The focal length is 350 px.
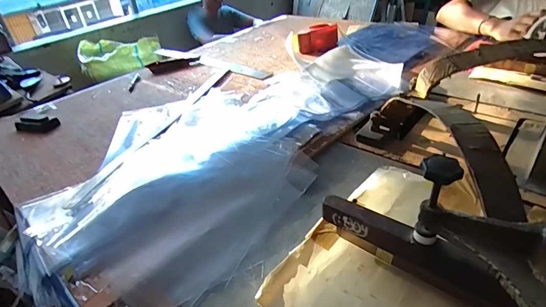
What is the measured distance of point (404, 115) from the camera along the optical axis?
653mm

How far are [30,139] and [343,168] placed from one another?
26.80 inches

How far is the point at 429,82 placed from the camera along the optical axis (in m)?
0.69

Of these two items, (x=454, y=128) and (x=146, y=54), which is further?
(x=146, y=54)

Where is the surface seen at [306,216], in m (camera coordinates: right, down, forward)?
(0.049, 0.092, 0.508)

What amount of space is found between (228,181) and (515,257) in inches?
15.20

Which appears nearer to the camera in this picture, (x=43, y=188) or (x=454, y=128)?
(x=454, y=128)

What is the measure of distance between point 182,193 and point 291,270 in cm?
21.6

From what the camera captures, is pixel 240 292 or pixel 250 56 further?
pixel 250 56

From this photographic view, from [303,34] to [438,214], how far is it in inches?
31.72

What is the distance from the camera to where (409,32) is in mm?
1096

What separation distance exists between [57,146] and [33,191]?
165 mm

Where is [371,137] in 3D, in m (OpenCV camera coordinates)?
(0.184, -0.030, 0.648)

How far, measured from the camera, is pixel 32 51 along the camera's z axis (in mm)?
1964

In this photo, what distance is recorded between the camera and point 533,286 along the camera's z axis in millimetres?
282

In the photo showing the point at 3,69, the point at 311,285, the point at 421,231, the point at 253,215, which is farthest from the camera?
the point at 3,69

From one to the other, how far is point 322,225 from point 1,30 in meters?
2.11

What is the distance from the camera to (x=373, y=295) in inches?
15.49

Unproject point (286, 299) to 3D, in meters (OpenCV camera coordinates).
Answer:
(0.015, 0.167, 0.396)

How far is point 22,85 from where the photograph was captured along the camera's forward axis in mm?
1373

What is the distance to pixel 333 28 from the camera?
1060 mm

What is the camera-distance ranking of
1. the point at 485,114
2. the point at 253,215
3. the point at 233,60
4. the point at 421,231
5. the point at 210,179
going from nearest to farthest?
the point at 421,231, the point at 253,215, the point at 210,179, the point at 485,114, the point at 233,60

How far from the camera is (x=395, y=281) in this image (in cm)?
40.6
